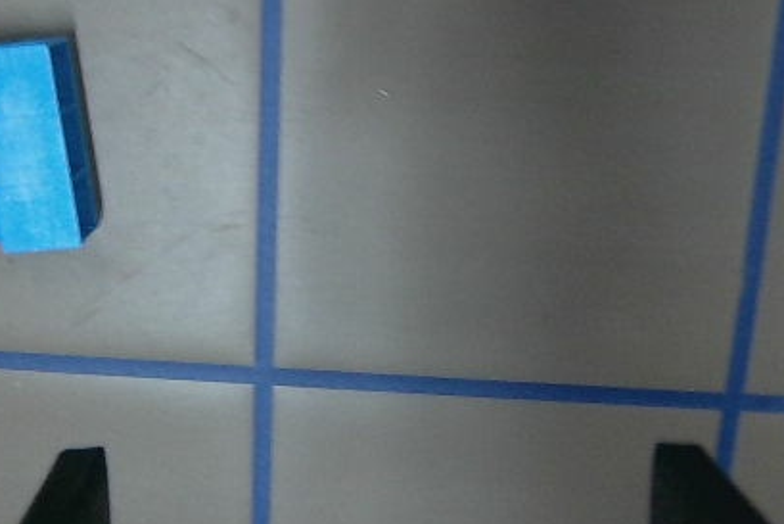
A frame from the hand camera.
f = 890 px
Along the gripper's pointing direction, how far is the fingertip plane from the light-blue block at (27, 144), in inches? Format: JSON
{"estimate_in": 9.8}
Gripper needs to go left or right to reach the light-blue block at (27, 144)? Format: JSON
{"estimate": "left"}
